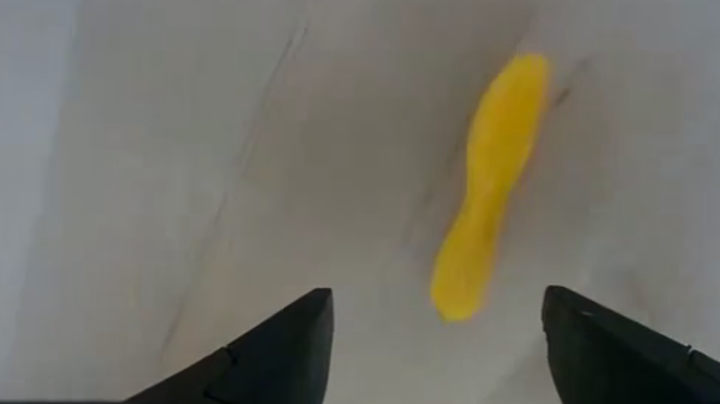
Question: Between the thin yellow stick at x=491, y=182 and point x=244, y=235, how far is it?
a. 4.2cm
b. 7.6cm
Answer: b

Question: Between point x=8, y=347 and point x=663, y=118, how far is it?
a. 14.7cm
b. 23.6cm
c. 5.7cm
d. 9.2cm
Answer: b

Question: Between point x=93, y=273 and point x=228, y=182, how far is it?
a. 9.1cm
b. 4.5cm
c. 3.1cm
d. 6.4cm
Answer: d

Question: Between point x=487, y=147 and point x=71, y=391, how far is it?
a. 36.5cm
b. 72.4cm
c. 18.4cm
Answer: c

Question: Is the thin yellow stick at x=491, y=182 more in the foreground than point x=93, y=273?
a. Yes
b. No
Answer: a

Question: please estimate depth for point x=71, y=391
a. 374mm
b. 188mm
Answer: b

